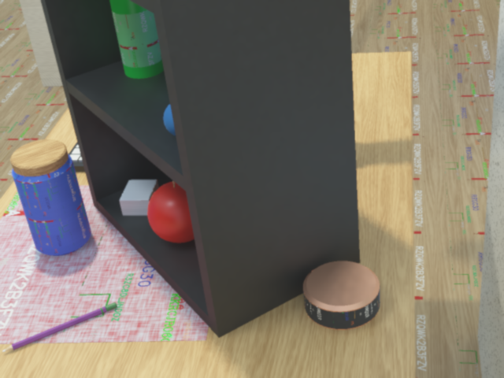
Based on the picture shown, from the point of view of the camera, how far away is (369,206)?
105.9cm

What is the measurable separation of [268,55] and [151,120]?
0.631 feet

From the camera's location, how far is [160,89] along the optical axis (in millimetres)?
954

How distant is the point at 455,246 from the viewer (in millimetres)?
2103

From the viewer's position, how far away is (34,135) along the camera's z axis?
113.87 inches

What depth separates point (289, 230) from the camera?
870 mm

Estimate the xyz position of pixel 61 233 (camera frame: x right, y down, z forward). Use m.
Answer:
(-0.244, 0.057, 1.015)

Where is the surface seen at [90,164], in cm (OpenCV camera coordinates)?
(-22.0, -3.4, 107.9)

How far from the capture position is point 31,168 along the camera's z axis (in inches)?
37.90

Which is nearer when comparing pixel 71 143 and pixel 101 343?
pixel 101 343

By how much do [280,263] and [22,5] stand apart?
2482 millimetres

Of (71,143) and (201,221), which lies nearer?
(201,221)

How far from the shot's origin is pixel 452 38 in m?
3.222

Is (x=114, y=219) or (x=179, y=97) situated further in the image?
(x=114, y=219)

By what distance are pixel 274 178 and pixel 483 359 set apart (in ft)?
3.469

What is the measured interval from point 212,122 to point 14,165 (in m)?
0.338

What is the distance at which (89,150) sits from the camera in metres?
1.070
